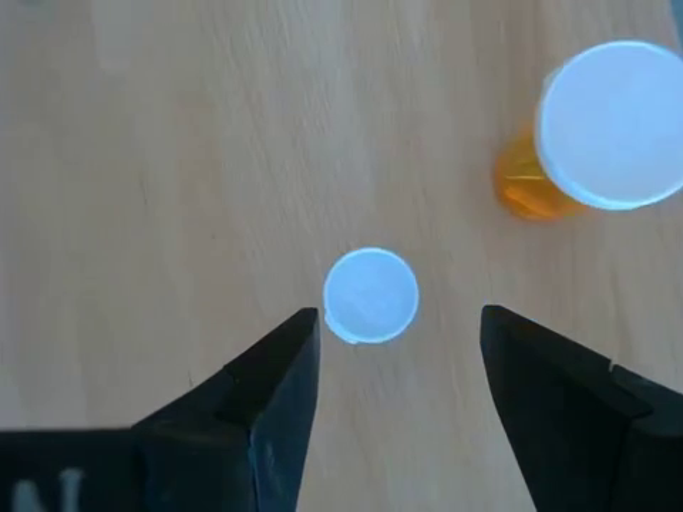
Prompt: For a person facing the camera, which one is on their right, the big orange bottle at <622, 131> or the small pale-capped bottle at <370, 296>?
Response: The small pale-capped bottle.

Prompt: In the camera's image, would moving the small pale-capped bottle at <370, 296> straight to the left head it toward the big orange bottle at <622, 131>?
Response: No.

